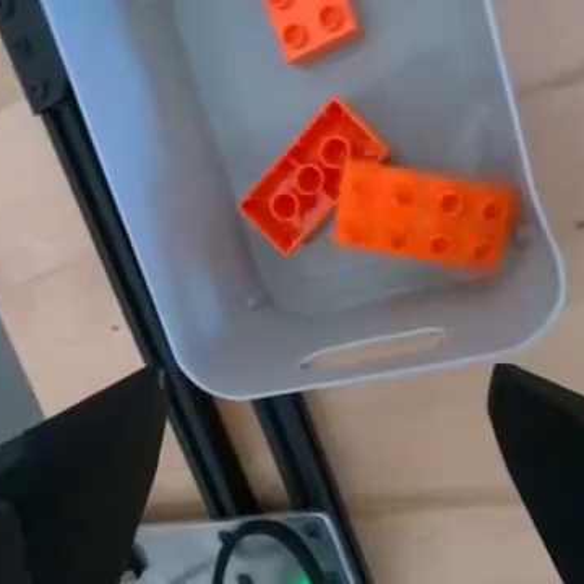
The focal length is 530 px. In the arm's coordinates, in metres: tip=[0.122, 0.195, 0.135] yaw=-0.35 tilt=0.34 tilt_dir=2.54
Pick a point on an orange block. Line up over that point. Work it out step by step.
Orange block: pixel (422, 216)
Going straight down, the gripper lands at: (415, 260)
Gap right in the image ≈ 0.005 m
Gap up in the image ≈ 0.023 m
Image right, in the arm's axes = (cos(yaw), sin(yaw)) = (cos(-0.35), sin(-0.35)) = (0.939, -0.343)
Image up, in the arm's axes = (-sin(yaw), cos(yaw)) = (0.343, 0.939)
Move = gap right * image right + gap up * image up = 0.005 * (0.939, -0.343) + 0.023 * (0.343, 0.939) = (0.013, 0.020) m
New position = tip + move = (0.122, 0.195) + (0.013, 0.020) = (0.135, 0.215) m
Distance to move = sqrt(0.013^2 + 0.020^2) = 0.024 m
Already lined up (within 0.02 m)? 0.024 >= 0.02, so no
